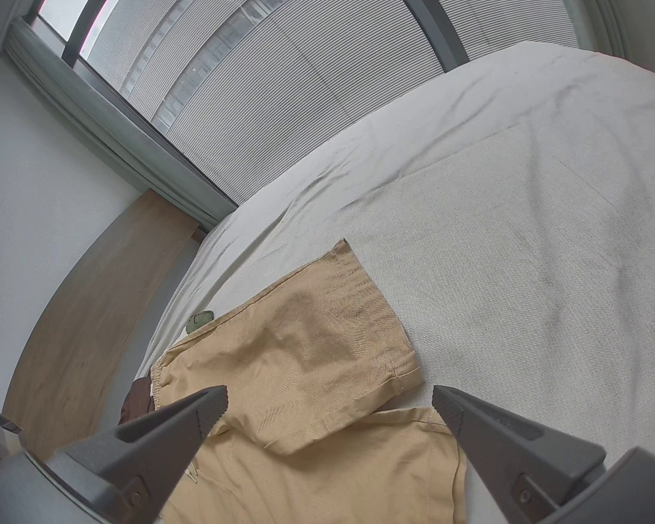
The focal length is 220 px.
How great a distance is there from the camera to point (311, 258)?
36.8 cm

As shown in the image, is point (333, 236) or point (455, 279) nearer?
point (455, 279)

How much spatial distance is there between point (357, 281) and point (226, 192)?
4.124 ft

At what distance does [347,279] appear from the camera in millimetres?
272

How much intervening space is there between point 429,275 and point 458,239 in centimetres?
5.1

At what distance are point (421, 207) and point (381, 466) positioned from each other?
0.934 feet

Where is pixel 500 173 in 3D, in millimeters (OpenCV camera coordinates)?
(215, -114, 225)

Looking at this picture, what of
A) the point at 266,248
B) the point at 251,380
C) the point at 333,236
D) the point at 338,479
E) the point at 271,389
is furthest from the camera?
the point at 266,248

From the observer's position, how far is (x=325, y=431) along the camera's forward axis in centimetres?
14.3

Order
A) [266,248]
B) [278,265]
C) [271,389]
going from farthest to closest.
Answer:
[266,248] → [278,265] → [271,389]

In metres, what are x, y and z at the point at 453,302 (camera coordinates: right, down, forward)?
(0.111, 0.035, 0.177)

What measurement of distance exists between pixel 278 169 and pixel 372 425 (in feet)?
3.993

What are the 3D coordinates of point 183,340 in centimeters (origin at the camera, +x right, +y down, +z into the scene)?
(-29.6, 15.6, 39.0)

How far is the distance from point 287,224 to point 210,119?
93.1 cm

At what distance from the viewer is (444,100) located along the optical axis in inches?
18.43

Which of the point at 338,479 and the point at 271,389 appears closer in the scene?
the point at 338,479

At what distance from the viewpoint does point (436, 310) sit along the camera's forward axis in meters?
0.183

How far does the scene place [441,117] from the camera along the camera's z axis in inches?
16.24

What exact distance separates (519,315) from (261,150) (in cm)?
123.4

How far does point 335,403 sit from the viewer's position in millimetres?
158

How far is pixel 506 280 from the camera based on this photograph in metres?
0.156

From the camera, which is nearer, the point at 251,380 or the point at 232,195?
the point at 251,380

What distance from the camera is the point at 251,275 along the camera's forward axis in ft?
1.576
